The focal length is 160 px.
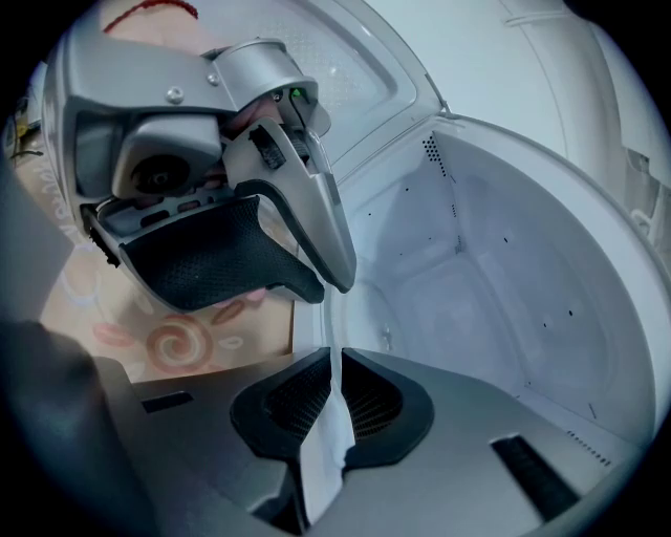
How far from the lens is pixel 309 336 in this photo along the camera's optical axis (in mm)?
114

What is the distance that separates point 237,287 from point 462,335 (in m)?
0.321

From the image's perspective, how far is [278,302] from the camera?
15.3 cm

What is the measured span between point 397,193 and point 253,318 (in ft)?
0.730

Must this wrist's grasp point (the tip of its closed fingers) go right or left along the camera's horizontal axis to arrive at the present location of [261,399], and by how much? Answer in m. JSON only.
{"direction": "left", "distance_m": 0.017}

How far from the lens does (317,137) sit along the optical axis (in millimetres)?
90

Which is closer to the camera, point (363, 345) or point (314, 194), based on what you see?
point (314, 194)

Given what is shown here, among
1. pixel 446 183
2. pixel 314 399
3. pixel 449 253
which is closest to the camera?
pixel 314 399

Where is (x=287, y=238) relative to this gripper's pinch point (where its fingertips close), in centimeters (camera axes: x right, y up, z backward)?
(-6.2, 9.8, -10.5)

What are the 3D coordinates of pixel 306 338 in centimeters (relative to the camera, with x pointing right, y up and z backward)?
(-2.4, -5.1, -11.5)

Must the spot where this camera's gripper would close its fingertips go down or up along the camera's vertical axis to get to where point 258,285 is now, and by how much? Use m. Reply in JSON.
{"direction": "up", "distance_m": 0.043}

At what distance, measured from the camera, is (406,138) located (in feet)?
0.416

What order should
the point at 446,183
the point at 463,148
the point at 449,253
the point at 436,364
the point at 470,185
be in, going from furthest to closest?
1. the point at 449,253
2. the point at 436,364
3. the point at 446,183
4. the point at 470,185
5. the point at 463,148

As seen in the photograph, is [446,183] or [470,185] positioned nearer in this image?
[470,185]

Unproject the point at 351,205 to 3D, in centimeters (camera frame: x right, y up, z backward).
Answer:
(1.7, 8.1, -18.5)

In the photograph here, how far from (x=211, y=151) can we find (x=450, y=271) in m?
0.366

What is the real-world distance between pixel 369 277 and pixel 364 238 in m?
0.063

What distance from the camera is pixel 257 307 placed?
0.436 ft

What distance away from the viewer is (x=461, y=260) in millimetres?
269

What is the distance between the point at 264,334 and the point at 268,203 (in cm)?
15.5

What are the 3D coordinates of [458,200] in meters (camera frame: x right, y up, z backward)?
(0.163, 0.095, -0.174)

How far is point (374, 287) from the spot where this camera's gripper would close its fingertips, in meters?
0.166

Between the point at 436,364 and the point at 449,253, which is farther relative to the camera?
the point at 449,253

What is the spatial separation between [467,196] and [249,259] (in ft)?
0.774

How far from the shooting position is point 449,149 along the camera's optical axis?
115mm

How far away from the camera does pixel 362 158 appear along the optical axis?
14.7 cm

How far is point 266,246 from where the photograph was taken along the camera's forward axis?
0.347 feet
